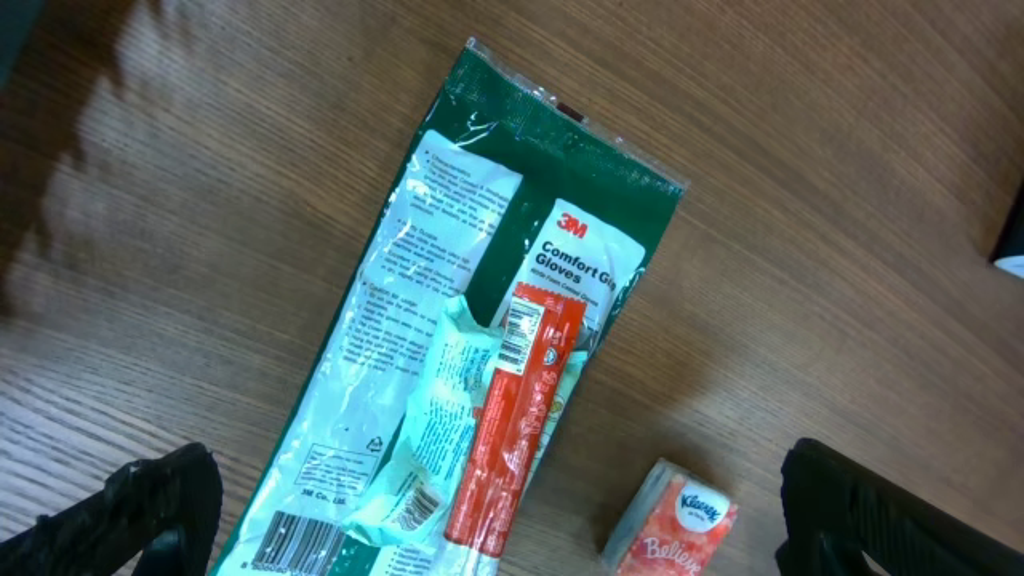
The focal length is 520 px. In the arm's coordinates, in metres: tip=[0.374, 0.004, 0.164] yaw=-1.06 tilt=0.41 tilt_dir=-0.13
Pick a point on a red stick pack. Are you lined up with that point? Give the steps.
Red stick pack: at (546, 314)
Where the gripper would land: (426, 318)
Offset right in the image ≈ 0.050 m
Offset up in the image ≈ 0.007 m
Image right, in the arm's axes = (cos(yaw), sin(yaw)) = (cos(-1.06), sin(-1.06)) = (0.489, -0.872)
Image up, in the arm's axes = (-sin(yaw), cos(yaw)) = (0.872, 0.489)
Move = offset right * image right + offset up * image up = 0.050 * (0.489, -0.872) + 0.007 * (0.872, 0.489) = (0.031, -0.040) m
New position = tip + move = (0.374, 0.004) + (0.031, -0.040) = (0.405, -0.036) m
Distance to move = sqrt(0.031^2 + (-0.040)^2) = 0.051 m
Lined up (within 0.02 m)? 0.051 >= 0.02, so no
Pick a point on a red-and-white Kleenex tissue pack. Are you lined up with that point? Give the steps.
Red-and-white Kleenex tissue pack: at (677, 520)
Where the gripper would land: (426, 318)
Offset right in the image ≈ 0.138 m
Offset up in the image ≈ -0.120 m
Image right, in the arm's axes = (cos(yaw), sin(yaw)) = (cos(-1.06), sin(-1.06)) = (0.489, -0.872)
Image up, in the arm's axes = (-sin(yaw), cos(yaw)) = (0.872, 0.489)
Move = offset right * image right + offset up * image up = 0.138 * (0.489, -0.872) + (-0.120) * (0.872, 0.489) = (-0.037, -0.179) m
New position = tip + move = (0.374, 0.004) + (-0.037, -0.179) = (0.337, -0.175) m
Distance to move = sqrt((-0.037)^2 + (-0.179)^2) = 0.183 m
Lined up (within 0.02 m)? 0.183 >= 0.02, so no
